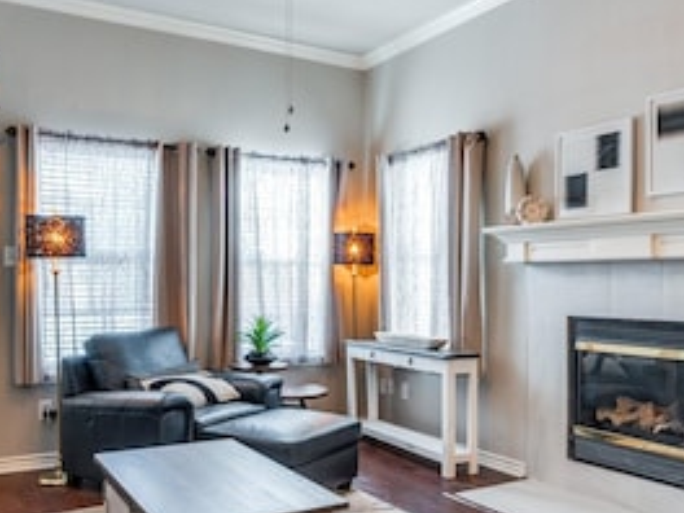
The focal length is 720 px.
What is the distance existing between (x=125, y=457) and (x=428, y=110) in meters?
3.49

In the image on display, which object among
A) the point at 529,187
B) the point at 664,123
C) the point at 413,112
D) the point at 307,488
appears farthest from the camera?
the point at 413,112

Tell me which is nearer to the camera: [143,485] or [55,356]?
[143,485]

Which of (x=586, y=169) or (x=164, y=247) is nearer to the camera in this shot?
(x=586, y=169)

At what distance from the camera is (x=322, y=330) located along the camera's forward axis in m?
5.85

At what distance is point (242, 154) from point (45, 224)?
159cm

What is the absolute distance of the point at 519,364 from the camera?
4574 millimetres

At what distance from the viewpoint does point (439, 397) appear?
517cm

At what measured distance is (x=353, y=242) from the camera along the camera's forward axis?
554 cm

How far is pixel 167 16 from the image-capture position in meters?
5.28

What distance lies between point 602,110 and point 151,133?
307 cm

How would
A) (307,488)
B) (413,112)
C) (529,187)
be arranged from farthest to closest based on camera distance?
(413,112) → (529,187) → (307,488)

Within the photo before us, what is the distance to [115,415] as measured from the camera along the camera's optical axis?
4124 millimetres

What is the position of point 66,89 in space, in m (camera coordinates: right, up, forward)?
(-1.87, 1.13, 4.99)

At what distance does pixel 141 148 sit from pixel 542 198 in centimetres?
278

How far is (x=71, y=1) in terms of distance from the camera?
4988 millimetres

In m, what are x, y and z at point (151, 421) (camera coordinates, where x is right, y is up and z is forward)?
(-1.07, -0.93, 4.06)

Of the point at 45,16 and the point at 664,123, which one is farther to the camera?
the point at 45,16

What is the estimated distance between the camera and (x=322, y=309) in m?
5.85

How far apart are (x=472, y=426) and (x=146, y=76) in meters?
3.34

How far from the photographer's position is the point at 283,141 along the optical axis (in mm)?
5776

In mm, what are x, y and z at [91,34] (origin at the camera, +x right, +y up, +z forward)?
(-1725, 1523, 5091)

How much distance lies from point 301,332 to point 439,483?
1.82m
